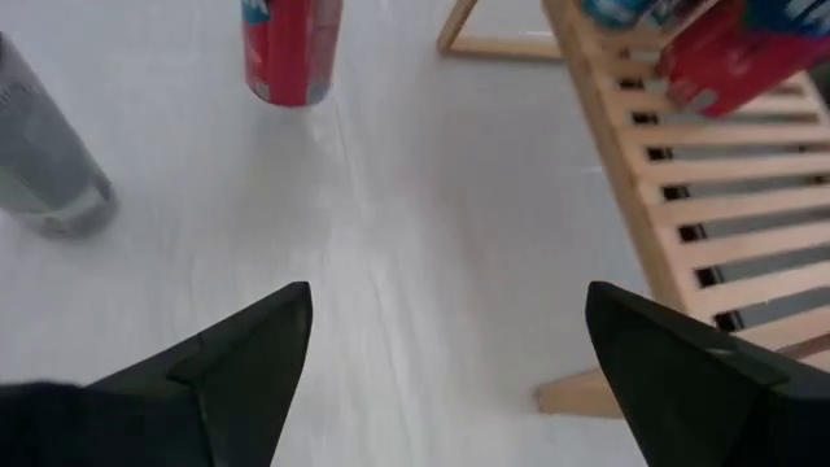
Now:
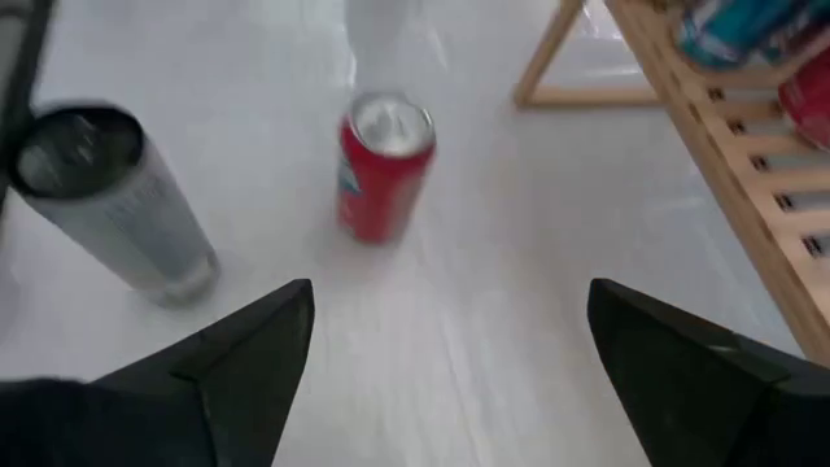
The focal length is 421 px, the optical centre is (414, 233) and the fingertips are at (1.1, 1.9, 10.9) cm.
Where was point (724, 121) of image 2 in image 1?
[613, 79]
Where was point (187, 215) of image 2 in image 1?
[64, 133]
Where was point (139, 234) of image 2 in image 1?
[5, 152]
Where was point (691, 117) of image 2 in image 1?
[585, 72]
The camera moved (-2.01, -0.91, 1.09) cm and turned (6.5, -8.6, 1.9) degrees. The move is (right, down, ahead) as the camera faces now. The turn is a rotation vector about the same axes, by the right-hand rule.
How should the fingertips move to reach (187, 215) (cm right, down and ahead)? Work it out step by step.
Match in image 1: (64, 133)
Lens distortion: small, but the point shifts too little to triangulate reliably
Depth by eye ≈ 24.7 cm
Right of the camera = (x - centre x) * depth / focal length = (187 - 414) * 24.7 / 421 = -13.3 cm
Down from the camera = (y - centre y) * depth / focal length = (215 - 233) * 24.7 / 421 = -1.1 cm
Offset = (right, down, depth) - fingertips = (-13.3, -1.1, 24.7) - (1.1, 1.9, 10.9) = (-14.4, -3.0, 13.8) cm
Between the fingers? no
